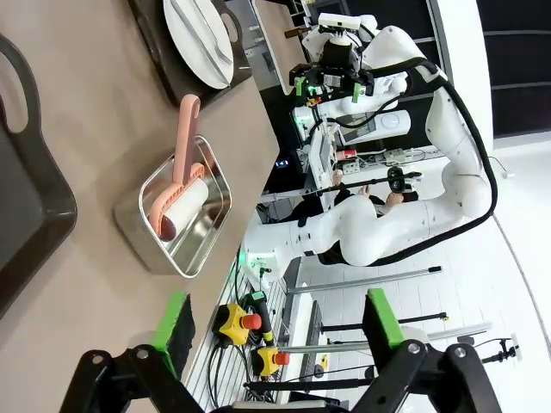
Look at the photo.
- far object the spot at <312, 70> vs the spot at <449, 16>: the spot at <449, 16>
- measured depth of the spot at <527, 286>: 6.9 feet
- nearest to cam (the spot at <46, 269>|the spot at <335, 305>): the spot at <46, 269>
- measured distance the spot at <527, 286> to the spot at <192, 49>: 10.0 feet
- depth of the spot at <192, 49>: 1.7 feet
- the spot at <475, 88> depth value: 11.5 feet
